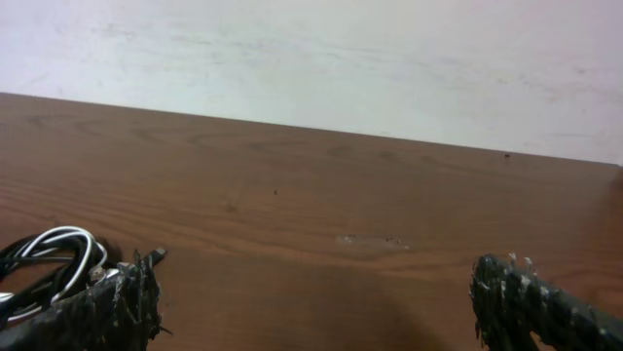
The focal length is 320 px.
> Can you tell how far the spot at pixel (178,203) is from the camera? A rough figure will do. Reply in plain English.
The distance from the camera to the spot at pixel (178,203) comes out to 0.39 m.
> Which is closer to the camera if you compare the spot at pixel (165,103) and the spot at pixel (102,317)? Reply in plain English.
Weighing the spot at pixel (165,103) against the spot at pixel (102,317) for camera distance, the nearer is the spot at pixel (102,317).
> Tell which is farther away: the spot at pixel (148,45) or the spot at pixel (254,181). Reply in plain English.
Ranking the spot at pixel (148,45) and the spot at pixel (254,181) by depth, the farther comes out as the spot at pixel (148,45).
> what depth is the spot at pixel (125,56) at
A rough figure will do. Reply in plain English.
The spot at pixel (125,56) has a depth from the camera of 0.58 m.
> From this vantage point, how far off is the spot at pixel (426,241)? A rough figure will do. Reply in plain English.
The depth of the spot at pixel (426,241) is 0.37 m.
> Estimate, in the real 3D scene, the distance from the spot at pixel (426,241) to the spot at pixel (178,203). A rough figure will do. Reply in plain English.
In the real scene, the spot at pixel (426,241) and the spot at pixel (178,203) are separated by 0.30 m, point to point.
